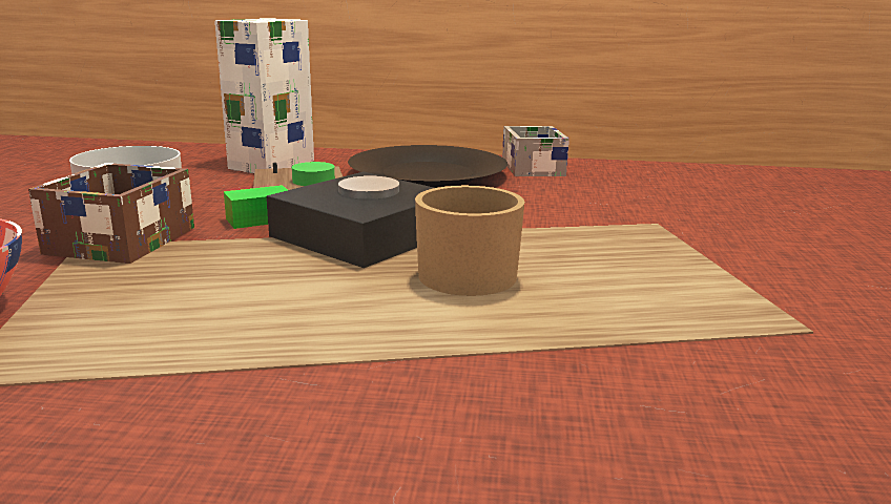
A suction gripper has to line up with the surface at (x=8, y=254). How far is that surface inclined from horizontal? Roughly 79 deg
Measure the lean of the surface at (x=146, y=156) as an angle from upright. Roughly 1 deg
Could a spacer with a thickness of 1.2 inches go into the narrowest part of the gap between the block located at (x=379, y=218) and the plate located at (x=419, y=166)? Yep
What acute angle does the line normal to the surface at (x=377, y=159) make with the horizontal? Roughly 72 deg
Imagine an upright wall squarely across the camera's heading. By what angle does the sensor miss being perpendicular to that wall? Roughly 70 deg
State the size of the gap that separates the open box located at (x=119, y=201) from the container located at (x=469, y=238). Roughly 7.8 inches
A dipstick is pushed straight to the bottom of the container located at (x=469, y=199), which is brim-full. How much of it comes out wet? Roughly 1.8 inches
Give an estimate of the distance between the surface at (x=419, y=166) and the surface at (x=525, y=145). Roughly 4.6 inches
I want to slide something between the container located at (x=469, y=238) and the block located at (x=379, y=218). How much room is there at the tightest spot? Roughly 1.1 inches
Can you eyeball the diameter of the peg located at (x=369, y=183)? Roughly 1.9 inches
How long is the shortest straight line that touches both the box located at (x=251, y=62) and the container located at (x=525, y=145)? Roughly 8.5 inches
